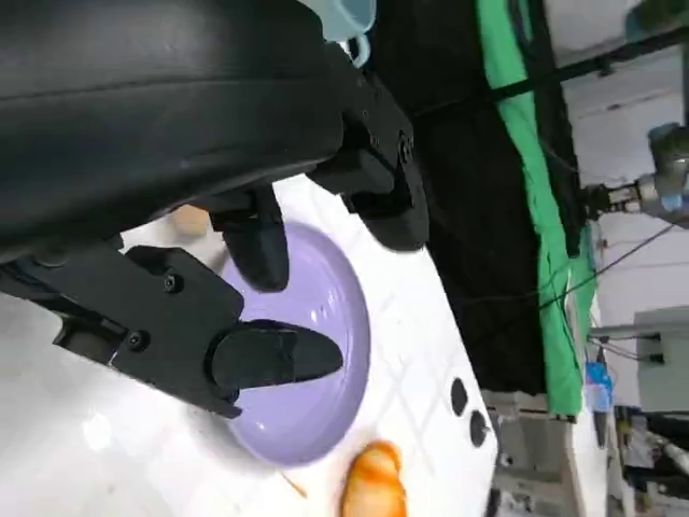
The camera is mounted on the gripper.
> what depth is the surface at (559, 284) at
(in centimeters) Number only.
95
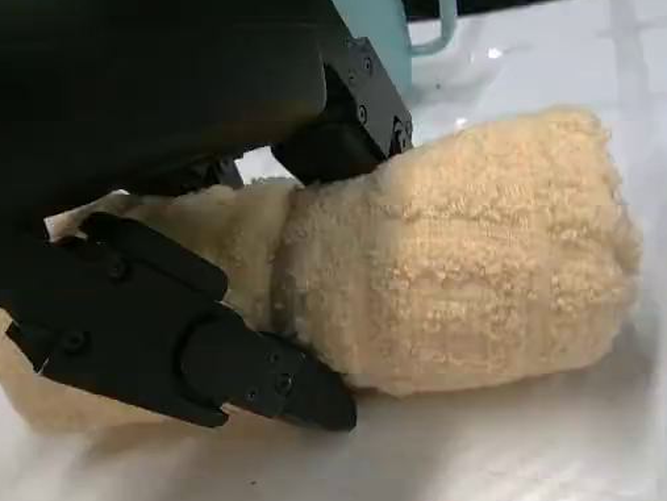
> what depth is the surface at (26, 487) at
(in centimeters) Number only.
16
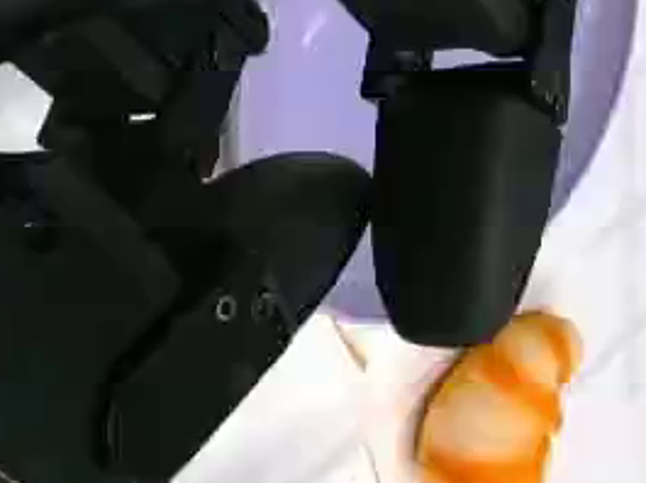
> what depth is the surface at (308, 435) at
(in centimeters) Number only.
41
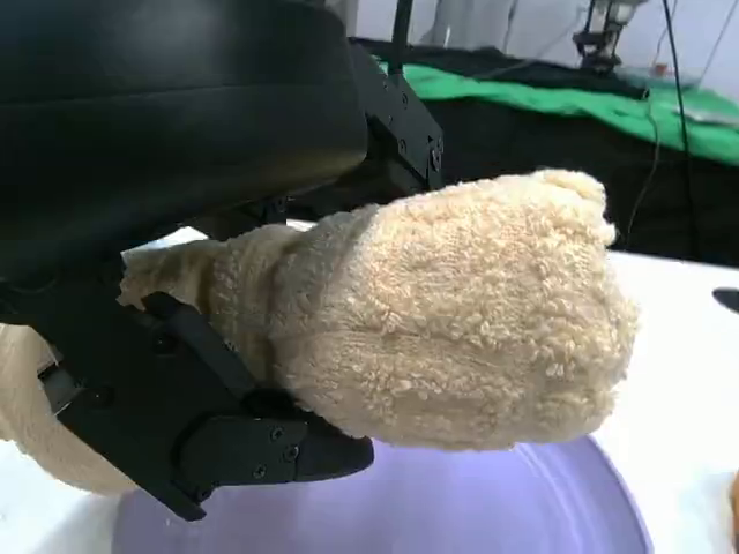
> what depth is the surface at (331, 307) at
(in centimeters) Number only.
9
